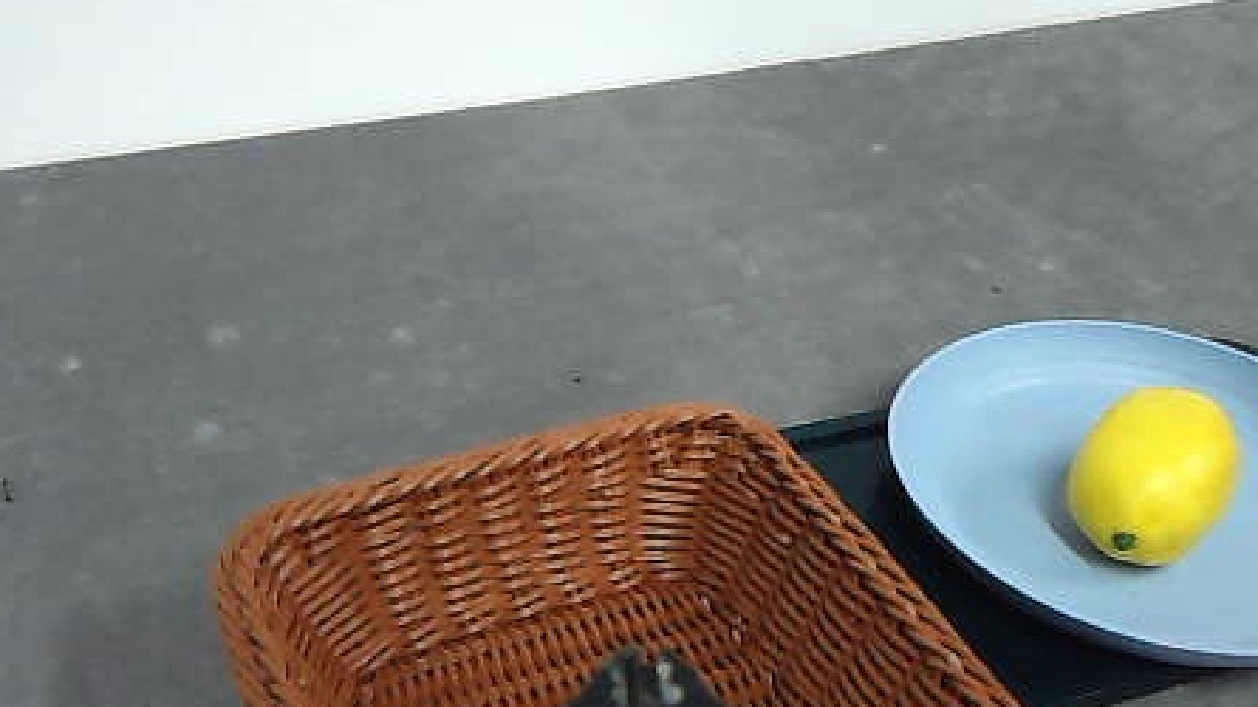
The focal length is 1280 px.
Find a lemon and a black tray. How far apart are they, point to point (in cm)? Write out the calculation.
Lemon: at (1154, 473), depth: about 47.1 cm
Black tray: at (1055, 671), depth: about 44.7 cm
Offset across the image: about 8.1 cm
Depth offset = 47.1 - 44.7 = 2.4 cm
Total distance = sqrt(offset across the image^2 + depth offset^2) = sqrt(8.1^2 + 2.4^2) = 8.4 cm
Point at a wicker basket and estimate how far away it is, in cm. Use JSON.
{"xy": [419, 615], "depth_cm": 43.6}
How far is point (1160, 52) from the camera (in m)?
0.916
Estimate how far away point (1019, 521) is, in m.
0.508
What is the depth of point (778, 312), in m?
0.631
